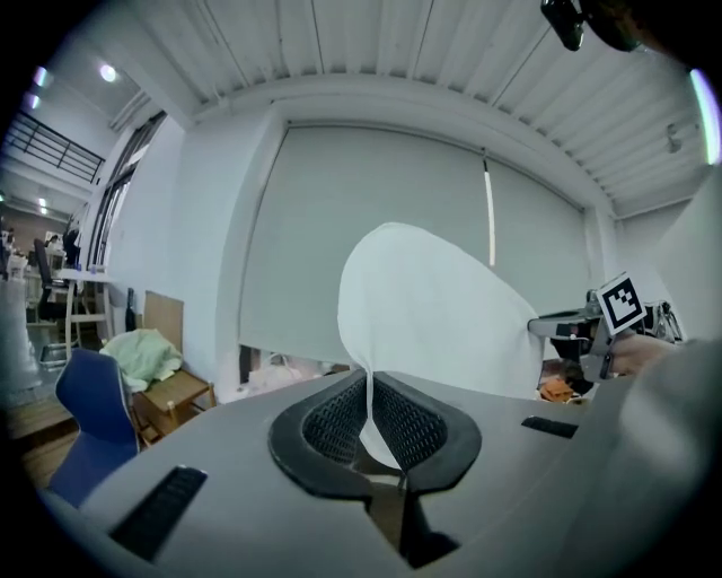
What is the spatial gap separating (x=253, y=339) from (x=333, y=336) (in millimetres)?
556

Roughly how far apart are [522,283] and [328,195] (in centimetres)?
157.6

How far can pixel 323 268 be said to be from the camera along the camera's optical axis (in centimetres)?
103.0

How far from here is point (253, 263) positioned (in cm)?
101.8

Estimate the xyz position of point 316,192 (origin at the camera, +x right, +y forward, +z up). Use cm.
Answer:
(-32.3, 104.3, 63.9)

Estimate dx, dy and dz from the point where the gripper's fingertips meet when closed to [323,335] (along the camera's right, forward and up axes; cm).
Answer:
(-26.2, 90.5, -24.6)

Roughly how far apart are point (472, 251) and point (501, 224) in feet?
1.262

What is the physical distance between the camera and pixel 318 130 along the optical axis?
3.469 feet

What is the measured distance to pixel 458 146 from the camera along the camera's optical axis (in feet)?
3.467

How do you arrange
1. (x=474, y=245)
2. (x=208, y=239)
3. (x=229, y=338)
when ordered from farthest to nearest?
(x=474, y=245)
(x=229, y=338)
(x=208, y=239)

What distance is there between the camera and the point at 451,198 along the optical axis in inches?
41.76

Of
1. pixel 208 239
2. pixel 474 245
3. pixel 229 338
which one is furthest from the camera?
pixel 474 245

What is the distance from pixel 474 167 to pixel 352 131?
3.313ft

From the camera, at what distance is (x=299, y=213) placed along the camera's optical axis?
3.397ft

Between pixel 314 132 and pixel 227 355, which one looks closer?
pixel 227 355

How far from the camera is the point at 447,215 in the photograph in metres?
1.057

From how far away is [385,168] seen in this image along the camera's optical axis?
1.057 m

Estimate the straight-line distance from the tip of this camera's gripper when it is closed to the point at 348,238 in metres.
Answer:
1.001

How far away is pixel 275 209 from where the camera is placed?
3.388 feet

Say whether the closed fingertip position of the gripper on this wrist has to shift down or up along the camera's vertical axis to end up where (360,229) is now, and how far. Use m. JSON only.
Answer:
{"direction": "up", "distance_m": 0.416}

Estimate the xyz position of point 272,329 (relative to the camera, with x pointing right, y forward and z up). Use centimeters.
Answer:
(-59.3, 100.9, -27.0)

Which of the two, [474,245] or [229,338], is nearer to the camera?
[229,338]

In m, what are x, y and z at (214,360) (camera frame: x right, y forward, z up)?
(-0.905, 0.792, -0.445)

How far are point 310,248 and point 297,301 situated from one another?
1.124 feet

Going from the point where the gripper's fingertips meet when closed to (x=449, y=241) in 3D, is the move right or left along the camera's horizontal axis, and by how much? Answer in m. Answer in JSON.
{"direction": "right", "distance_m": 0.559}

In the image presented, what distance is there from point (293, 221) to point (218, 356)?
3.219ft
